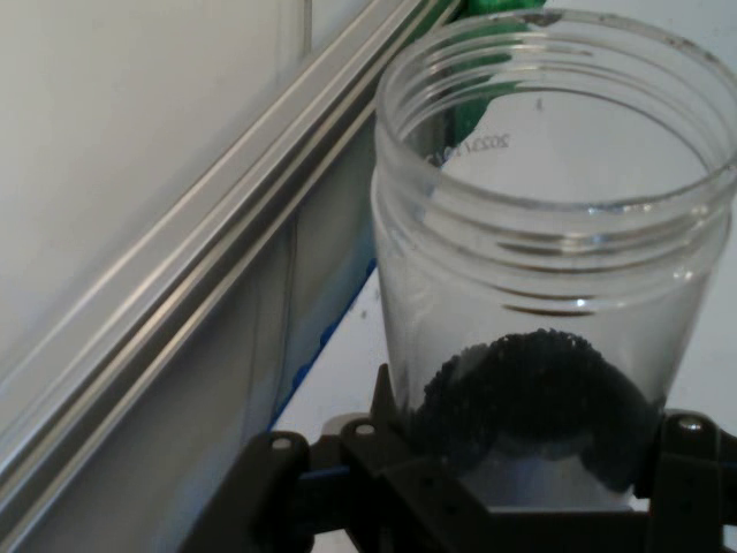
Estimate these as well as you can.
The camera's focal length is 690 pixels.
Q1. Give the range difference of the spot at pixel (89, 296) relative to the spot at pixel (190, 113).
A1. Just about -0.098 m.

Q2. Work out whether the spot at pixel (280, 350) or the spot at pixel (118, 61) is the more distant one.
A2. The farther one is the spot at pixel (280, 350).

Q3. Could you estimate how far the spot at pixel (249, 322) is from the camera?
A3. 0.682 m.

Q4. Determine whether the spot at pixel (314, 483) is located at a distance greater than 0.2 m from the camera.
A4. No.

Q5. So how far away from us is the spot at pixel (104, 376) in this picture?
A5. Depth: 0.424 m.

